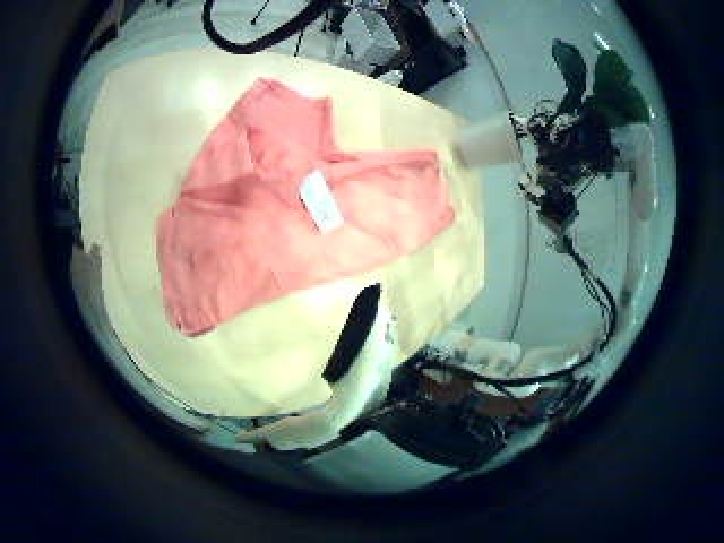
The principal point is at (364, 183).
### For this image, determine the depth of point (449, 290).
It's about 0.454 m away.

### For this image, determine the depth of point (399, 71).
It's about 0.984 m away.

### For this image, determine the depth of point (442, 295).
It's about 0.432 m away.

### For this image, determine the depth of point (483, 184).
It's about 1.023 m away.

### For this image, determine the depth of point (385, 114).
It's about 0.392 m away.

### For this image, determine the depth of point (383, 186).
It's about 0.336 m away.

